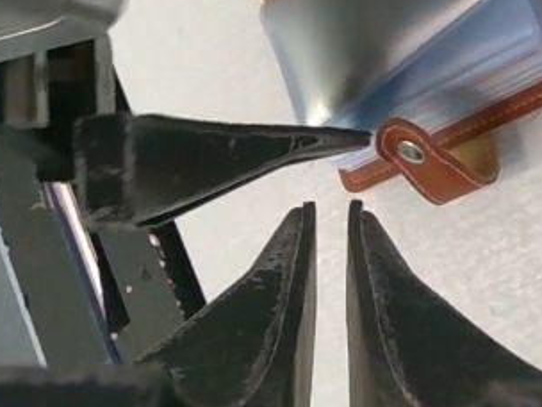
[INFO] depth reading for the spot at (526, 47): 208 mm.
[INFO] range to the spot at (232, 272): 337 mm.
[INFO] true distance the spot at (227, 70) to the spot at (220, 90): 9 mm.
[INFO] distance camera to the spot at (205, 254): 346 mm.
